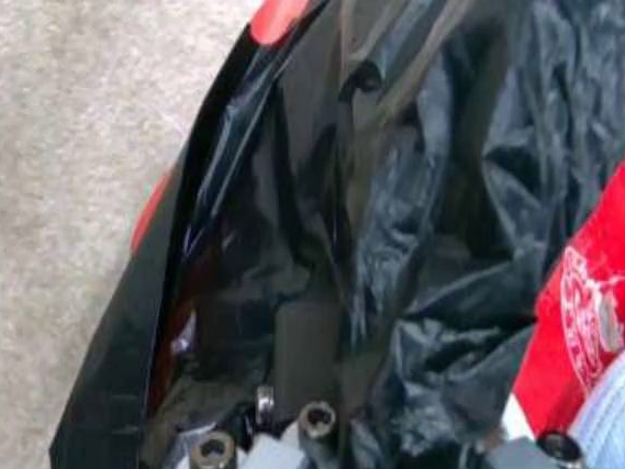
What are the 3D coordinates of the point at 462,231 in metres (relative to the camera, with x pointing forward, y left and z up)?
(0.092, -0.025, 0.000)

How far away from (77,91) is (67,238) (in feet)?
0.249

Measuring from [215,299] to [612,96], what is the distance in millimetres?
91

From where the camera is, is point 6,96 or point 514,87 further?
point 6,96

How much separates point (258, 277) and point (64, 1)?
30.7 cm

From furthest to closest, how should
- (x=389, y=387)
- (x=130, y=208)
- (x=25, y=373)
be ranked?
(x=130, y=208), (x=25, y=373), (x=389, y=387)

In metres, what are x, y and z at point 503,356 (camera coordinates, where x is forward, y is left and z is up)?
(0.092, -0.033, -0.016)

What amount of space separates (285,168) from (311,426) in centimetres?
5.2

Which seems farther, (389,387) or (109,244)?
(109,244)

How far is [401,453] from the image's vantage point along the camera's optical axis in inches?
3.41

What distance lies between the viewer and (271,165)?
0.445ft

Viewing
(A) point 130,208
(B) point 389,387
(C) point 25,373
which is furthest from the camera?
(A) point 130,208

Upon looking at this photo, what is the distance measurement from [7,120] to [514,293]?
33.4 centimetres

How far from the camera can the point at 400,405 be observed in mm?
87

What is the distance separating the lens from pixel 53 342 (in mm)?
323

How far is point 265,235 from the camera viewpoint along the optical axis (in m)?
0.134

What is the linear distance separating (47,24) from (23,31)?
1.6cm

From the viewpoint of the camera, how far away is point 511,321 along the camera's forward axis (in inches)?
3.65

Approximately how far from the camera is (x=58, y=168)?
342mm

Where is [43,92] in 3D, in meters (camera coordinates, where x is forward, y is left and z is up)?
(0.346, 0.174, 0.068)

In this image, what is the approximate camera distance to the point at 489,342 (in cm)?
9.1

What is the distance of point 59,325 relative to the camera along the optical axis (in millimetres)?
327

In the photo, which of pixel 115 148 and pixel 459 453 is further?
pixel 115 148
